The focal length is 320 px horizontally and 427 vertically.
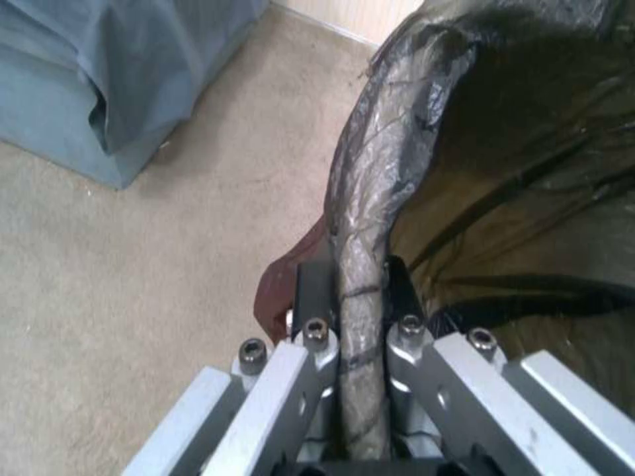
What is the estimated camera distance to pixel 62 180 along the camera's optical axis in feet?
1.693

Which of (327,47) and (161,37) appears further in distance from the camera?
(327,47)

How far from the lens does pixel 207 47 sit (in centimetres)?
53.6

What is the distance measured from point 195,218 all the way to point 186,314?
0.138 m

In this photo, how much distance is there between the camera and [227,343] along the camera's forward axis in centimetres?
45.4

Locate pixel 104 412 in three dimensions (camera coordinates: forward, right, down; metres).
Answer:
(0.375, -0.246, 0.149)

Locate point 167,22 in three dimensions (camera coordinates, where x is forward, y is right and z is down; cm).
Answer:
(41.3, -19.0, -21.3)

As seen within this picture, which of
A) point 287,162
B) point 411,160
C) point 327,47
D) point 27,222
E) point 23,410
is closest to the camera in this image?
point 411,160

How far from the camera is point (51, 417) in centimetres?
35.8

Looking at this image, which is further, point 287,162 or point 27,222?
point 287,162

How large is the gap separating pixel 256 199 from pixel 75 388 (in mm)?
341

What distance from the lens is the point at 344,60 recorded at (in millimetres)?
973

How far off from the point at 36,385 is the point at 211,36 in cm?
45.0

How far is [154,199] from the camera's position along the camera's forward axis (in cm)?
54.3

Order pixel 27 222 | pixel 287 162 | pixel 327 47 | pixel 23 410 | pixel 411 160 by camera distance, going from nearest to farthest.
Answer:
pixel 411 160 < pixel 23 410 < pixel 27 222 < pixel 287 162 < pixel 327 47

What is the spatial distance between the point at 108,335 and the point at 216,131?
369mm

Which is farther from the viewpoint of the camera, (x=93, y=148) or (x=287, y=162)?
(x=287, y=162)

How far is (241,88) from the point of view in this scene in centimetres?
76.7

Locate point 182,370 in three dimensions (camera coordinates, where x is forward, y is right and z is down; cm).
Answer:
(42.1, -17.4, 12.5)

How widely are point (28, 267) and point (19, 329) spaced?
2.86 inches

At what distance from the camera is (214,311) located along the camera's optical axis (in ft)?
1.563

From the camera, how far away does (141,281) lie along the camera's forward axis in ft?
1.533

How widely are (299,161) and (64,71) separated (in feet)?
1.316
